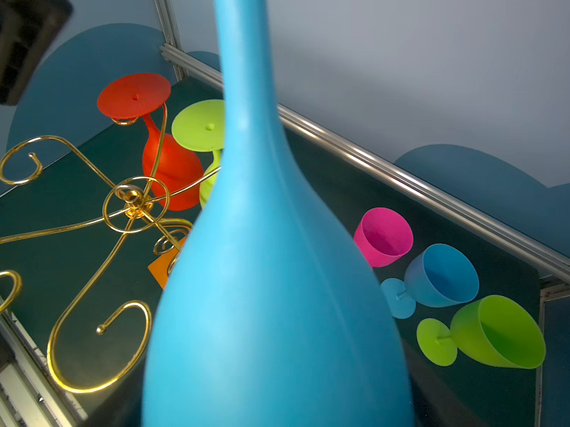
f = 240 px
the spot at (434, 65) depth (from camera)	428 millimetres.
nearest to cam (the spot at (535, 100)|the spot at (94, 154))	The spot at (535, 100).
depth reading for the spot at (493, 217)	548 millimetres.
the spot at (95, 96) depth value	646 millimetres.
